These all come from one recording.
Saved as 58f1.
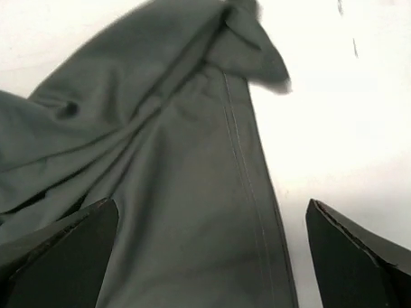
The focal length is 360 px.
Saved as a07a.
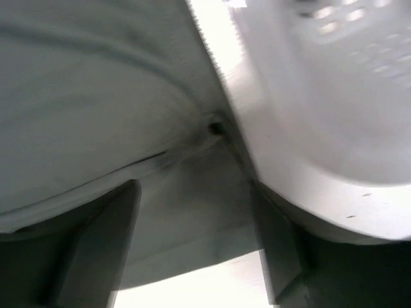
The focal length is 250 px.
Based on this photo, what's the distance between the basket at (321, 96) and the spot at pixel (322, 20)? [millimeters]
47
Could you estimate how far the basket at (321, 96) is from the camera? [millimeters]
172
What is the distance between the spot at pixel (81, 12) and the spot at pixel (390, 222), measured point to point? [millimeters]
280
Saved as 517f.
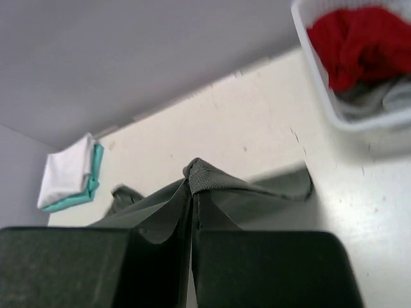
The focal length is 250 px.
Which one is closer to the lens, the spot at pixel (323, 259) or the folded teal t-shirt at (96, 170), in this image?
spot at pixel (323, 259)
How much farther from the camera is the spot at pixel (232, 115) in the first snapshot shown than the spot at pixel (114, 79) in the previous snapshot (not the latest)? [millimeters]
79
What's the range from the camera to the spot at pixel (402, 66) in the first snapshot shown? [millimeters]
239
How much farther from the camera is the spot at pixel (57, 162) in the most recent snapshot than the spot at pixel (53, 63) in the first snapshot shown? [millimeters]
557
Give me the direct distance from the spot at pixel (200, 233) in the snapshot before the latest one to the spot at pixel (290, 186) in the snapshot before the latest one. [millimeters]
89
